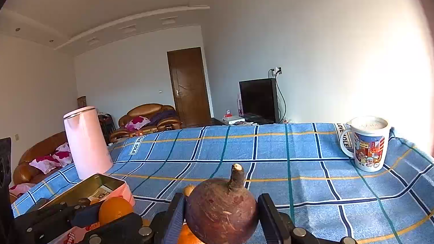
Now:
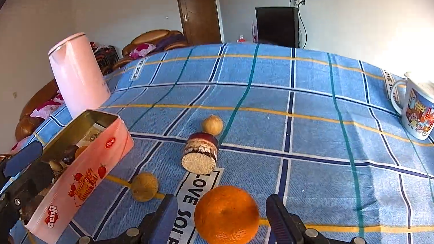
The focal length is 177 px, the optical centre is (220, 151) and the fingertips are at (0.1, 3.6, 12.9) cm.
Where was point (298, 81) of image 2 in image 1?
[259, 153]
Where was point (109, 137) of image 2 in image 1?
[118, 196]
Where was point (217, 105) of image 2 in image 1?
[196, 178]
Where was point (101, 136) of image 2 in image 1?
[111, 194]
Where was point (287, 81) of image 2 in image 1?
[250, 155]
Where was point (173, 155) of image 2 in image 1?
[163, 210]
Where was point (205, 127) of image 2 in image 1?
[185, 192]
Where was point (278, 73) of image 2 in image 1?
[244, 149]
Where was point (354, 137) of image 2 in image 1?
[297, 188]
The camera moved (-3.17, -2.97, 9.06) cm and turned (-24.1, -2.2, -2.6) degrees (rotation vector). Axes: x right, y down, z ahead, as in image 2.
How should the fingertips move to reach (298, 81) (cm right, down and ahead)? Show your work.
Same point in image 1: (259, 153)
Lens distortion: too large to triangulate
Depth ≈ 27.6 cm
Right of the camera ≈ 13.9 cm
Down from the camera ≈ -12.5 cm
From the fingertips = (right, down, depth) − fingertips = (13.9, -12.5, 27.6) − (0.1, 3.6, 12.9) = (13.8, -16.1, 14.7) cm
Between the fingers? no
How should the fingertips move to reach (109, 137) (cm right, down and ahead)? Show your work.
Same point in image 1: (118, 196)
Lens distortion: too large to triangulate
Depth ≈ 18.4 cm
Right of the camera ≈ -13.5 cm
Down from the camera ≈ -1.7 cm
From the fingertips = (right, down, depth) − fingertips = (-13.5, -1.7, 18.4) − (0.1, 3.6, 12.9) = (-13.6, -5.3, 5.5) cm
Between the fingers? no
